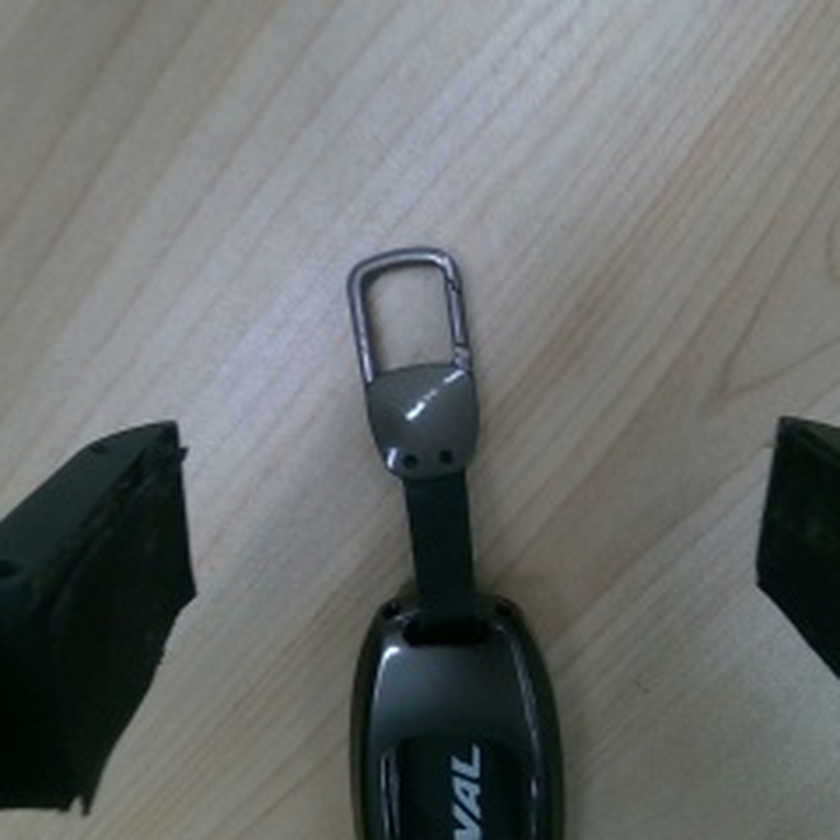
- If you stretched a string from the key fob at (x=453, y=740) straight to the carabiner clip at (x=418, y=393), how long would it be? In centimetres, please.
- Approx. 6.6cm
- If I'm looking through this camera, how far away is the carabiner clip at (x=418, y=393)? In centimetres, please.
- Approx. 14.2cm
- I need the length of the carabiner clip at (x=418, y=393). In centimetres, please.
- Approx. 4.4cm
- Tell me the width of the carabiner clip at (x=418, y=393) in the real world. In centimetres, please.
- Approx. 2.1cm
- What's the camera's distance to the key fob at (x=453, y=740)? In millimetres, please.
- Approx. 143mm
